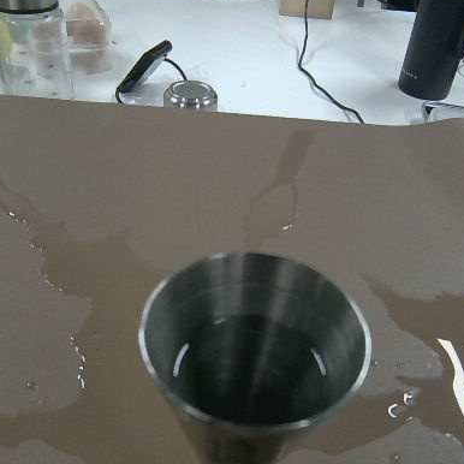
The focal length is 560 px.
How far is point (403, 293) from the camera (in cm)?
29.9
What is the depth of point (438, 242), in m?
0.336
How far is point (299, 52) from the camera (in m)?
0.845
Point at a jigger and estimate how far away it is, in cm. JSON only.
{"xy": [256, 345], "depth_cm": 13.8}
